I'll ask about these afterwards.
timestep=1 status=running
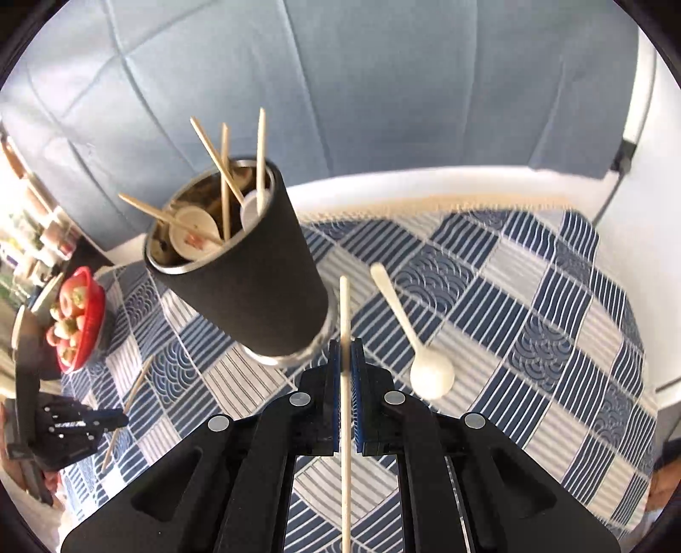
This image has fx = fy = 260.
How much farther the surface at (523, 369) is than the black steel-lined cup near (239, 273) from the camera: 68 millimetres.
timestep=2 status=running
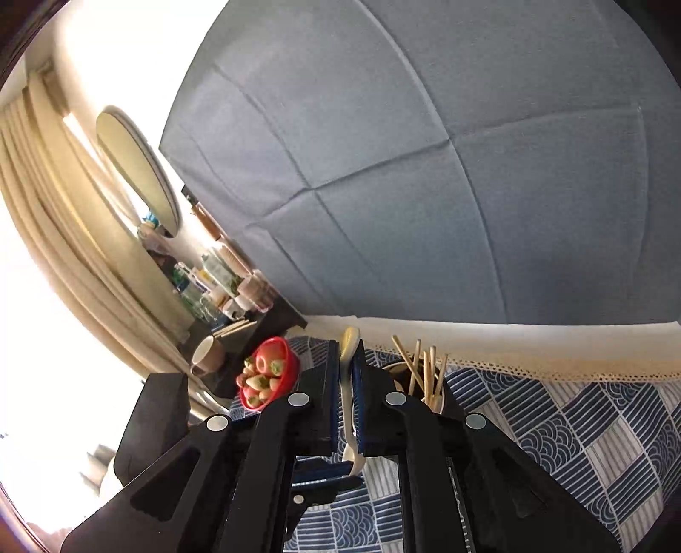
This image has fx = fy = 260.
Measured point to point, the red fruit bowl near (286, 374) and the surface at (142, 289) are 928 millimetres apart.
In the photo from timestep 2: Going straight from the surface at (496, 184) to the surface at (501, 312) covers 214 millimetres.
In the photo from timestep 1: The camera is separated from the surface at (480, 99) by 243 millimetres.
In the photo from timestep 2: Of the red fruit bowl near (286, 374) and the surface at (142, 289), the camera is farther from the surface at (142, 289).
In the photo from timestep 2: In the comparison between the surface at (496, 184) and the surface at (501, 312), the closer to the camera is the surface at (496, 184).
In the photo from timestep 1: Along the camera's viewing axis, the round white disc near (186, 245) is 182 millimetres out.
